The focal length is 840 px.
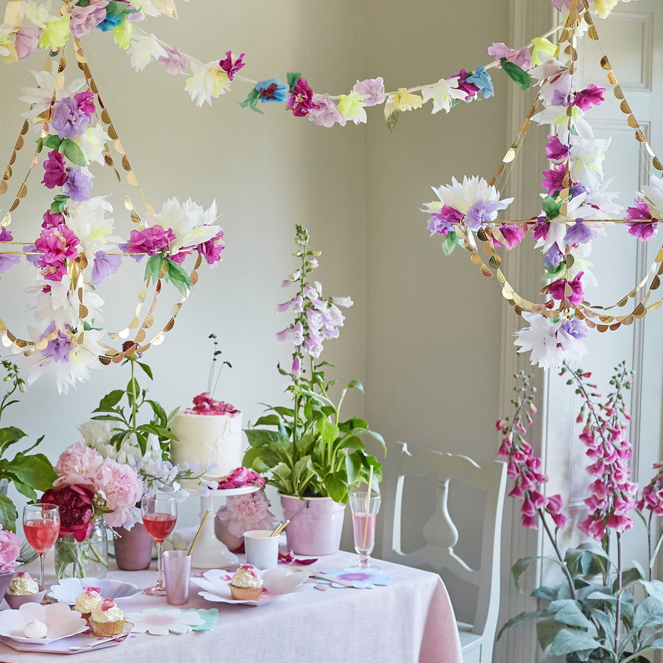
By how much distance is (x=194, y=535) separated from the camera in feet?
7.29

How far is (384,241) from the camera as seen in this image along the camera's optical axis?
3094 mm

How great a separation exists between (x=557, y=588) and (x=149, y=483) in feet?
4.28

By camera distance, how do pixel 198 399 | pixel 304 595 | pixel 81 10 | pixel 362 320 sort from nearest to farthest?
1. pixel 81 10
2. pixel 304 595
3. pixel 198 399
4. pixel 362 320

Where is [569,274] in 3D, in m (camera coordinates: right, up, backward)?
(0.37, 0.09, -1.31)

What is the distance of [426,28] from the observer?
115 inches

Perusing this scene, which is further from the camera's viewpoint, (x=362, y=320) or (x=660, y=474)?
(x=362, y=320)

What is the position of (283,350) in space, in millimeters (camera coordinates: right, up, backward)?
(-164, -66, -2896)

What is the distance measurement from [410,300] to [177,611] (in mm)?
1607

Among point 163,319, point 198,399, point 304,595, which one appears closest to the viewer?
point 304,595

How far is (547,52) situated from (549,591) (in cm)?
165

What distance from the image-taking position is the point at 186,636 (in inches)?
61.9

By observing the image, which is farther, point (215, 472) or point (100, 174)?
point (100, 174)

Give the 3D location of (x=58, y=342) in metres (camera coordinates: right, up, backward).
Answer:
(-0.42, -0.02, -1.30)

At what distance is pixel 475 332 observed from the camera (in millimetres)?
2783

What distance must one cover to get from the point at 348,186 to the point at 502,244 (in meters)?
1.82

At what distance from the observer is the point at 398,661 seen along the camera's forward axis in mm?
1884

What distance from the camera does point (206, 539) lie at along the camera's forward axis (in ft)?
6.63

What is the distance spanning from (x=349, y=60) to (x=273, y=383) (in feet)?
3.98

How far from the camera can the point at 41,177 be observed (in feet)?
7.55

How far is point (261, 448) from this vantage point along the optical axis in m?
2.22

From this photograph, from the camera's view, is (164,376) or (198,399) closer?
(198,399)

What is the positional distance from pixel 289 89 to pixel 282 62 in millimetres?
1333
